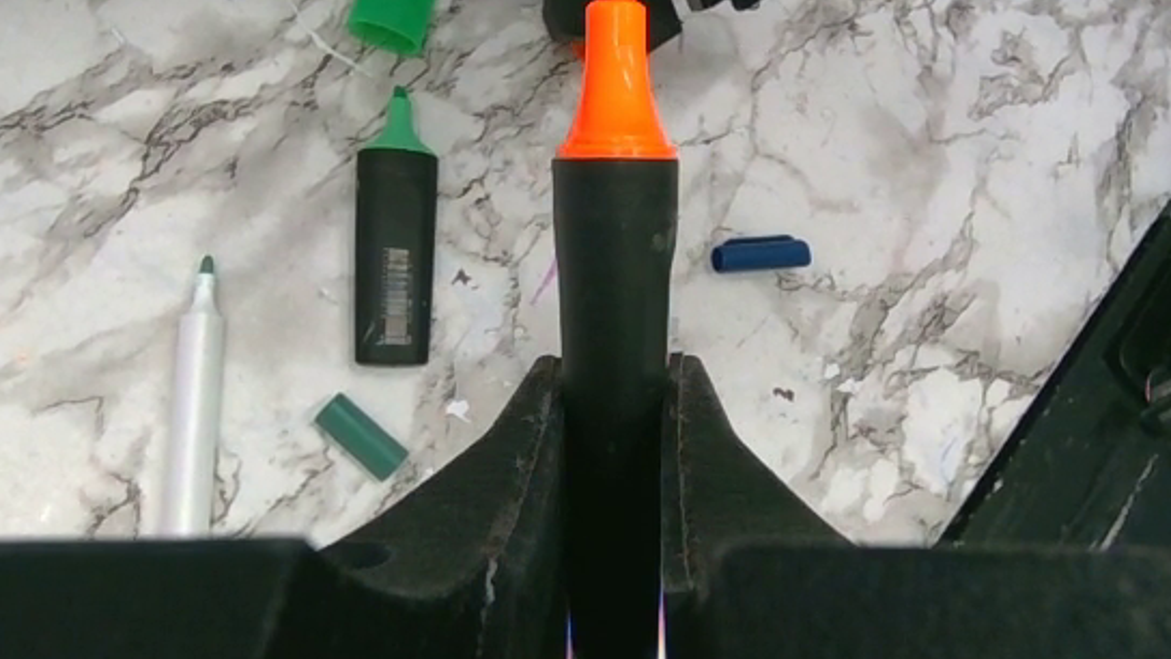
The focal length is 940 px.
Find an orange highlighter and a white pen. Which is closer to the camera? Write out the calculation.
Orange highlighter: pixel (616, 156), depth ≈ 11.5 cm
White pen: pixel (186, 515), depth ≈ 27.2 cm
Comparison: 11.5 < 27.2
Answer: orange highlighter
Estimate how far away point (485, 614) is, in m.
0.064
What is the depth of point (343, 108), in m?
0.331
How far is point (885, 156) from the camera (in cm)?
43.5
